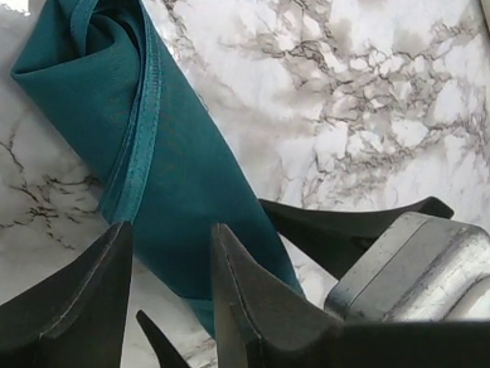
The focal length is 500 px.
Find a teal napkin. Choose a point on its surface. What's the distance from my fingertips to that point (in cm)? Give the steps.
Where the fingertips would meet: at (169, 233), depth ≈ 14.9 cm
Teal napkin: at (96, 67), depth ≈ 18.4 cm
Ahead = object depth - fingertip depth = 18.4 - 14.9 = 3.5 cm
Right of the fingertips ≈ -2.9 cm
Down from the fingertips ≈ -5.7 cm
Total distance = √(ahead² + right² + down²) = √(3.5² + (-2.9)² + (-5.7)²) = 7.3 cm
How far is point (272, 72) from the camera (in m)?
0.298
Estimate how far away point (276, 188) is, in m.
0.338
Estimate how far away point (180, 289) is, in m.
0.267
